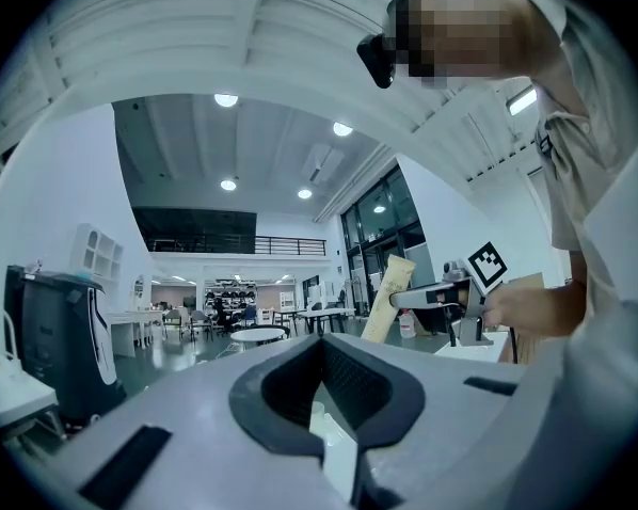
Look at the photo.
### Is the surface at (196, 139) nearer the camera than the surface at (171, 201), or is it the reverse?
surface at (196, 139)

### Where along the depth axis is the surface at (388, 245), counting from the camera in m? Just the number.
4.96

### Along the viewing direction, how far away is the surface at (276, 137) in m? Just the number.
4.72

### Measure how far the surface at (323, 238) and the surface at (439, 195) are from each other. (in m) Just the number.
5.67

### Camera-to-surface at (439, 195) range in m? Just the number.
3.02

### Check which of the surface at (323, 238) and the surface at (255, 243) is farther from the camera.
surface at (323, 238)

